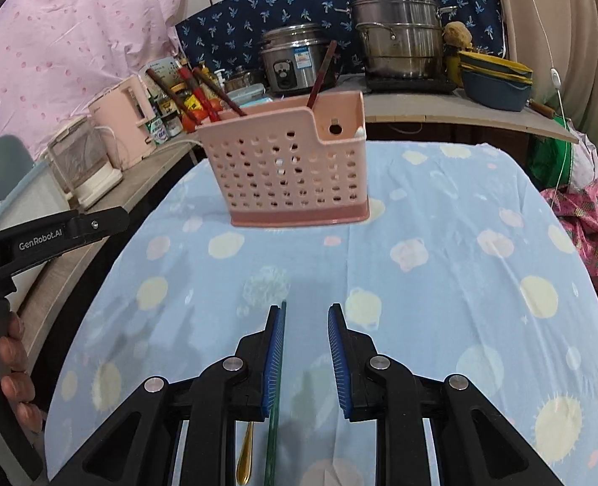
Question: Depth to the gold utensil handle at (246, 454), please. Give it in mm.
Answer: It's about 148 millimetres away.

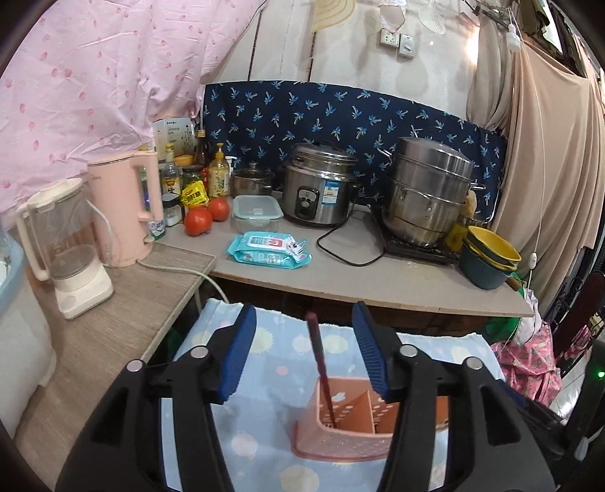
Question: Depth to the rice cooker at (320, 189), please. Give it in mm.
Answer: It's about 702 millimetres away.

